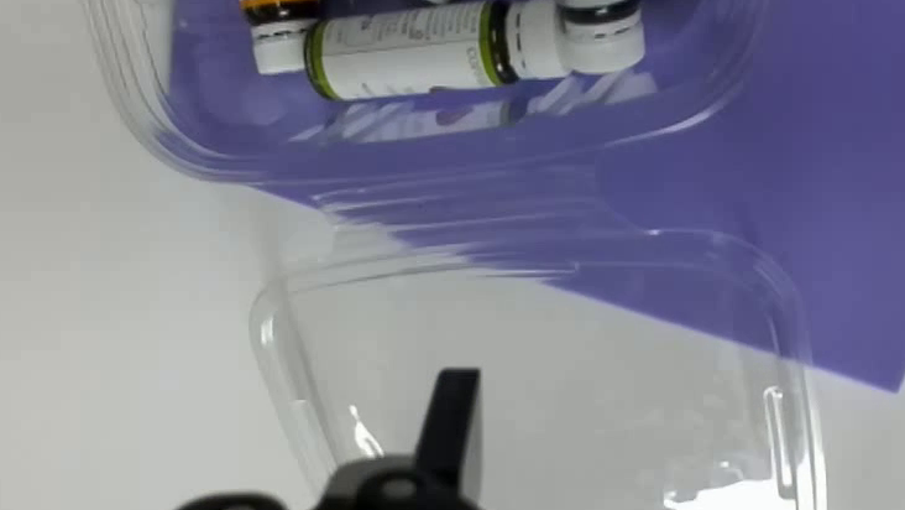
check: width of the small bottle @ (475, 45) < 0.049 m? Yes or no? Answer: Yes.
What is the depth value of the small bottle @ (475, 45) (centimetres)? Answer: Close to 25.4 cm.
